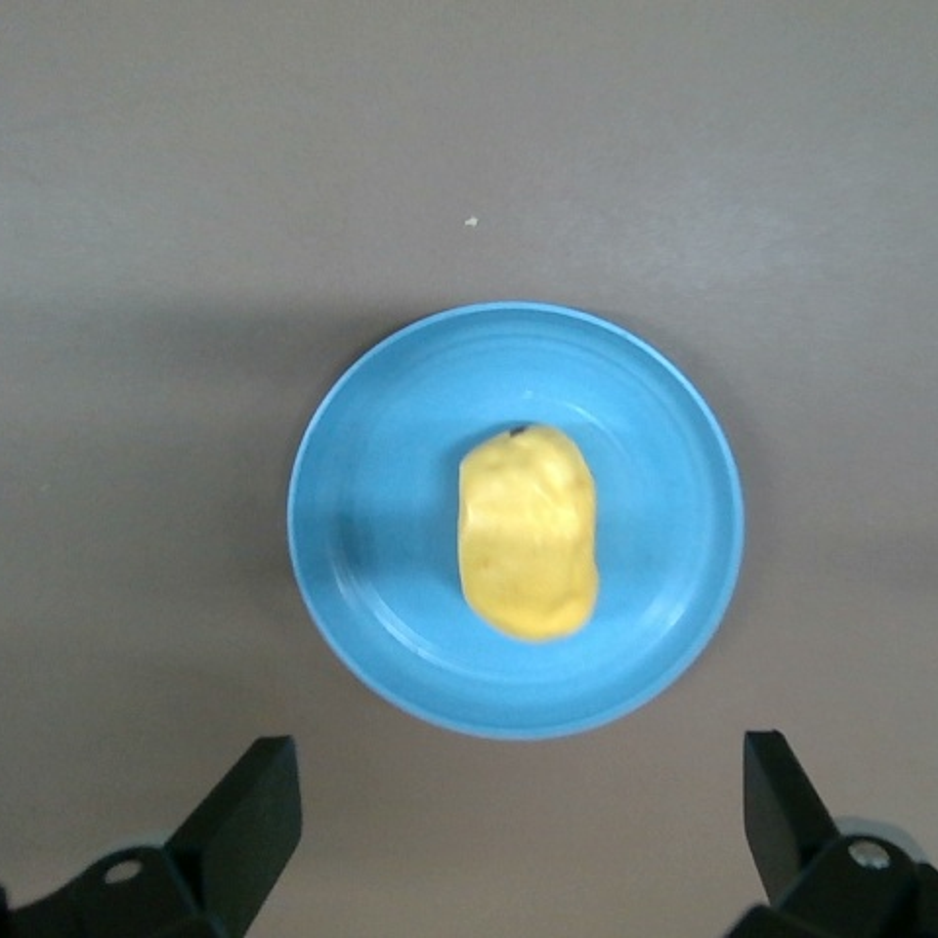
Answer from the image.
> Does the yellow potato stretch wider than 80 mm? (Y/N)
N
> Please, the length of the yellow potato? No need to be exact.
86 mm
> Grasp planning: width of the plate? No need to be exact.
194 mm
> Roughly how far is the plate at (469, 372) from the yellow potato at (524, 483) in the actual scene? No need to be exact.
61 mm
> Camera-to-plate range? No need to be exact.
324 mm
